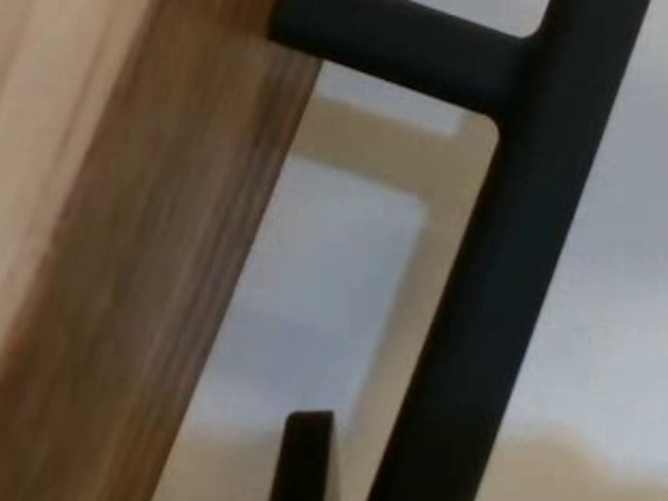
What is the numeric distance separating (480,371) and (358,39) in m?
0.050

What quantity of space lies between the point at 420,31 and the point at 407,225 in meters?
0.088

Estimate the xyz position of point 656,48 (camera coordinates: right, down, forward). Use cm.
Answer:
(6.7, -4.2, 26.8)

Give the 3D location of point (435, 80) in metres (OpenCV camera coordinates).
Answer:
(0.014, -0.024, 0.182)

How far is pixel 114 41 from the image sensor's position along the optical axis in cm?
13.3

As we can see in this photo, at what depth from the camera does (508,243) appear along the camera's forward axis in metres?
0.172

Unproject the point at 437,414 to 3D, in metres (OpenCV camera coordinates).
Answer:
(0.014, 0.022, 0.171)

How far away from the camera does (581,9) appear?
17.5cm

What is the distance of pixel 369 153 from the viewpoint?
270mm

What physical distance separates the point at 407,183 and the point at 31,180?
0.471 ft

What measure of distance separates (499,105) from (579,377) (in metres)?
0.092

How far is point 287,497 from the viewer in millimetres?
149

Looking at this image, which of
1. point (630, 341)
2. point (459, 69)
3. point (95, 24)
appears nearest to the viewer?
point (95, 24)

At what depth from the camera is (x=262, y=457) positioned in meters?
0.260

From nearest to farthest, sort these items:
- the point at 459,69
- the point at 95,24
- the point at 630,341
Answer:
1. the point at 95,24
2. the point at 459,69
3. the point at 630,341

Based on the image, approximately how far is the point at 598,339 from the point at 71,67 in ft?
0.500

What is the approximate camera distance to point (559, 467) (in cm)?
25.3

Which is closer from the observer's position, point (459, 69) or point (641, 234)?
point (459, 69)

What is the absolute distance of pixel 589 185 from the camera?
0.865 feet

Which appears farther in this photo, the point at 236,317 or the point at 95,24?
the point at 236,317

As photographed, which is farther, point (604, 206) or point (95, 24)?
point (604, 206)

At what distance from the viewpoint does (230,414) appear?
0.262 meters
